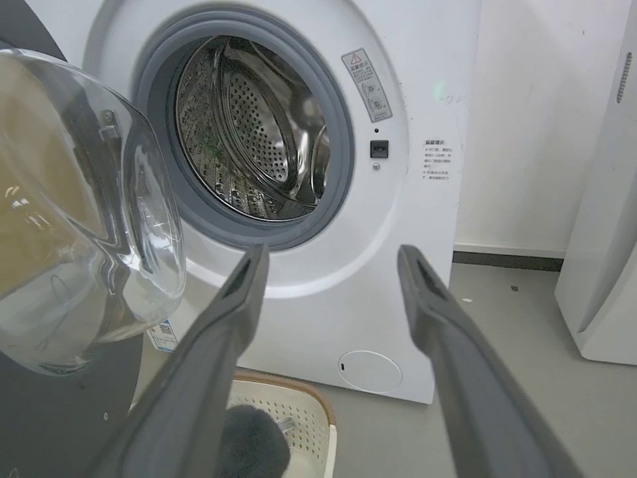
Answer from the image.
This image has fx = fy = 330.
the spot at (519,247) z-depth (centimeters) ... 88.5
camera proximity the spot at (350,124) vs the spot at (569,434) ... spot at (350,124)
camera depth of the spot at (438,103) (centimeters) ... 33.7
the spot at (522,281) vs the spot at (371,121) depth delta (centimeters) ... 50.1
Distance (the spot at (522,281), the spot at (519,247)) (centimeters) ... 9.5
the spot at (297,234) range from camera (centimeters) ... 49.3
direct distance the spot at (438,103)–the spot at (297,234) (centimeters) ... 26.0
